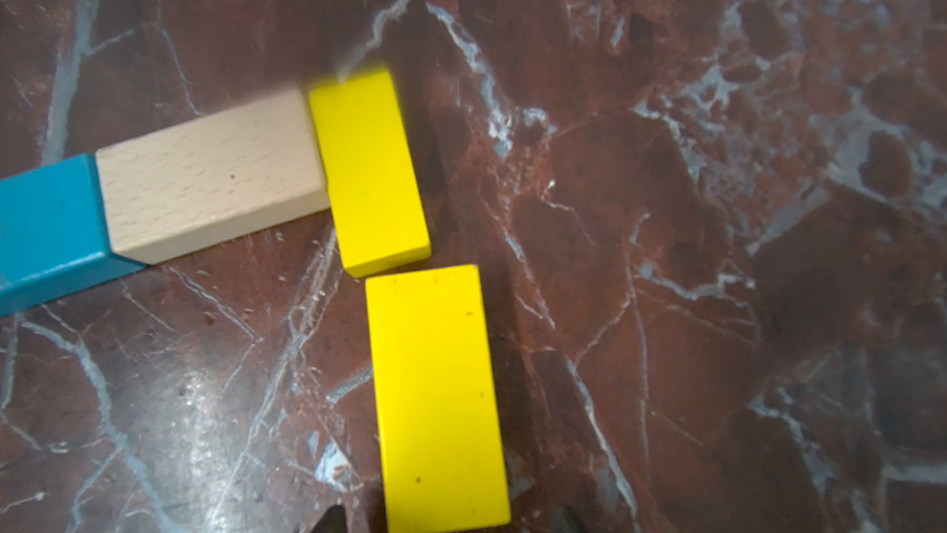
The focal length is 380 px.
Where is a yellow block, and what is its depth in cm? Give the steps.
Position in the image: (433, 396)
Edge pixels: (377, 409), (495, 394)
Size in the image = sqrt((495 - 377)^2 + (409 - 394)^2) = 119 px
Real size ≈ 3.0 cm
Distance from the camera = focal length * real size / size in the image = 380 * 3.0 / 119 = 9.6 cm
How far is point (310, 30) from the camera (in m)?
0.13
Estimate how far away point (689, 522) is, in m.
0.10
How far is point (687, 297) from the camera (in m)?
0.11
